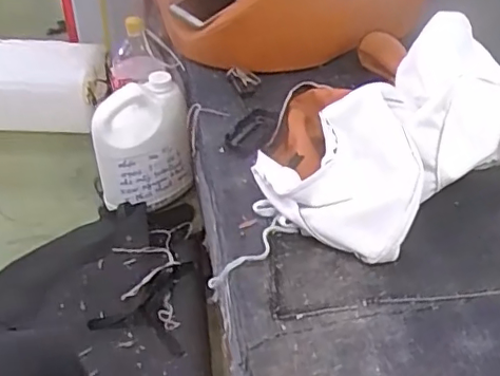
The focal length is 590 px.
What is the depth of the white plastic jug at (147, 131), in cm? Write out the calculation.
Endpoints: (152, 72), (152, 209)
Physical span ≈ 27.6 cm
Apparent span = 209 - 72 = 137 px
Depth = focal length · physical span / apparent span = 590 · 27.6 / 137 = 118.9 cm
